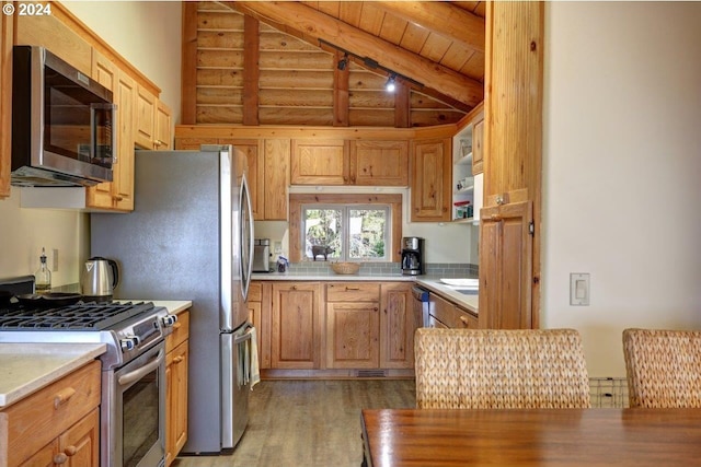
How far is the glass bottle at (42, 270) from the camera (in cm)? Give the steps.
Edges: (43, 247), (43, 292)
True span ~ 22.1 cm
Apparent span = 292 - 247 = 45 px
Focal length ~ 500 px
Distance from the camera = focal length * true span / apparent span = 500 * 22.1 / 45 = 245.6 cm
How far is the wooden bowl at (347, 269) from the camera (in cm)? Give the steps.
Edges: (331, 267), (359, 267)
True span ~ 26.6 cm
Apparent span = 359 - 331 = 28 px
Distance from the camera = focal length * true span / apparent span = 500 * 26.6 / 28 = 475.0 cm
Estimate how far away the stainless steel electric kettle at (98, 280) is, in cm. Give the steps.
Edges: (100, 256), (100, 298)
True span ~ 20.9 cm
Apparent span = 298 - 256 = 42 px
Distance from the camera = focal length * true span / apparent span = 500 * 20.9 / 42 = 248.8 cm
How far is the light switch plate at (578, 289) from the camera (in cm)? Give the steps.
Edges: (580, 272), (579, 306)
True span ~ 11.8 cm
Apparent span = sqrt((580 - 579)**2 + (306 - 272)**2) = 34 px
Distance from the camera = focal length * true span / apparent span = 500 * 11.8 / 34 = 173.5 cm
